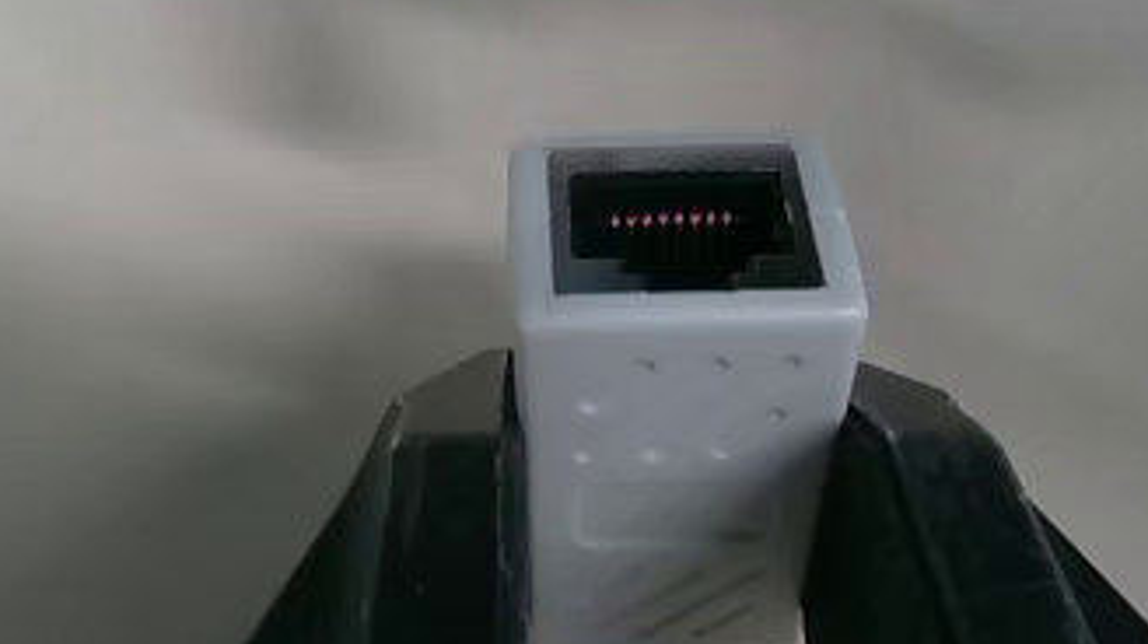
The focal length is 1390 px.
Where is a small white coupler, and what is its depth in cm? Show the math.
Pixel: (684, 397)
Edges: (520, 403), (849, 393)
Apparent span = sqrt((849 - 520)^2 + (403 - 393)^2) = 329 px
Real span: about 2.0 cm
Depth = focal length * real span / apparent span = 1390 * 2.0 / 329 = 8.4 cm
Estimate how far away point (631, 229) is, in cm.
8.8
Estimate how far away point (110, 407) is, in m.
0.116
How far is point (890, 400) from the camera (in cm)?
8.7
